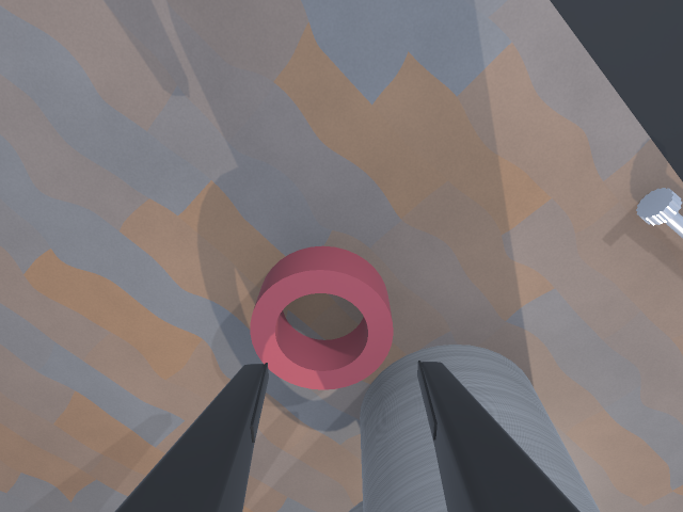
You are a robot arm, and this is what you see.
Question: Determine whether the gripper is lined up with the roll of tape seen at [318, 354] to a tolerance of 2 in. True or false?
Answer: true

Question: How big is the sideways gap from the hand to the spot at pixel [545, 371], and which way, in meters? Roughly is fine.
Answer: 0.08 m to the right

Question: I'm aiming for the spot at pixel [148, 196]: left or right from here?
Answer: left

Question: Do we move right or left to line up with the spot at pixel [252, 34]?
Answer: left

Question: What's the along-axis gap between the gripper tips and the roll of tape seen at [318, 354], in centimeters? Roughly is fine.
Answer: 4 cm

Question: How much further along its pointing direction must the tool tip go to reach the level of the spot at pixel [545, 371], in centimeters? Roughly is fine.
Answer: 4 cm

